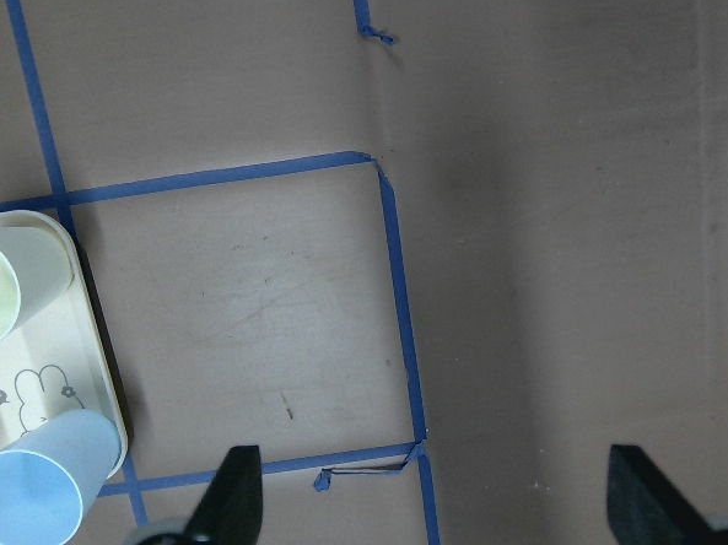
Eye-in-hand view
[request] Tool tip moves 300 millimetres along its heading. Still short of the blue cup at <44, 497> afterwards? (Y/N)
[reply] N
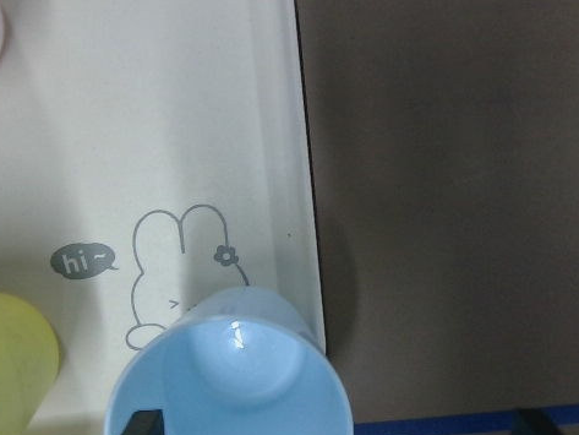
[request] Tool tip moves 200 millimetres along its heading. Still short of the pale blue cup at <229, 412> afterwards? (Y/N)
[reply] N
